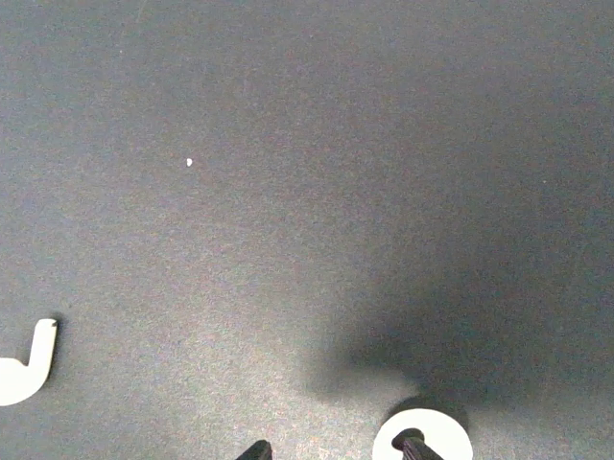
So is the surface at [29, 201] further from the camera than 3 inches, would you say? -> yes
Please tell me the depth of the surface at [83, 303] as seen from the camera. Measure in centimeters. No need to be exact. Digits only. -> 15
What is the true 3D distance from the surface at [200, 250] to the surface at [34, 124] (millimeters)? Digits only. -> 83
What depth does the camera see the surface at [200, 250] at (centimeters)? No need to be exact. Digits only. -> 14
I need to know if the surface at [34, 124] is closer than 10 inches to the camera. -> yes
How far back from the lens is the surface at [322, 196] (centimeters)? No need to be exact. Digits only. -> 13
